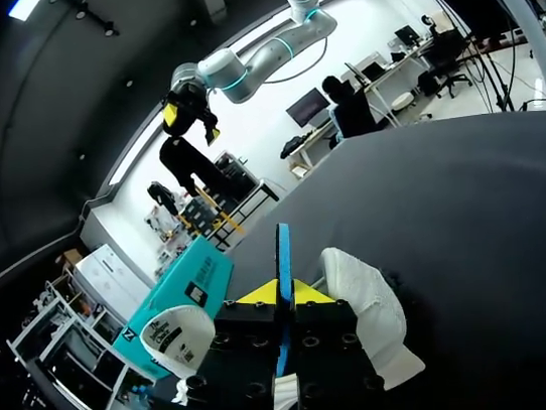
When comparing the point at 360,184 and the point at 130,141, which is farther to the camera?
the point at 130,141

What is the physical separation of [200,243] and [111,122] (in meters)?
3.25

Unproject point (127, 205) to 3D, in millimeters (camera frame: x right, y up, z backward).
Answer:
(-2644, -17, -3207)

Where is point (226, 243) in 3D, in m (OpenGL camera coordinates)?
(-0.760, -0.619, -3.354)

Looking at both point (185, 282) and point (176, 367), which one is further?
point (185, 282)

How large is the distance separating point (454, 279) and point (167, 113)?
0.45 metres

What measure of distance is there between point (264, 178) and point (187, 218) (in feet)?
4.10

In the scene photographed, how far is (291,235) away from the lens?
20.72 inches

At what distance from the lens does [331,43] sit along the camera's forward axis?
8.898 feet

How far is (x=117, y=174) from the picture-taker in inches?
106.39

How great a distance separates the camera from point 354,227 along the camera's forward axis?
33.6 centimetres

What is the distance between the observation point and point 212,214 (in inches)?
110.20

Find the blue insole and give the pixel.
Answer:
(284,260)

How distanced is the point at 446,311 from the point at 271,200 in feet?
10.34

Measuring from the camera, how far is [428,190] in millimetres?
240

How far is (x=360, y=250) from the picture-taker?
0.28m

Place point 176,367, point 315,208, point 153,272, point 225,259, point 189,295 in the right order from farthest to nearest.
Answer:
point 153,272 > point 225,259 > point 315,208 > point 189,295 > point 176,367

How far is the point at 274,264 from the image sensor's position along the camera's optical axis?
1.531 ft
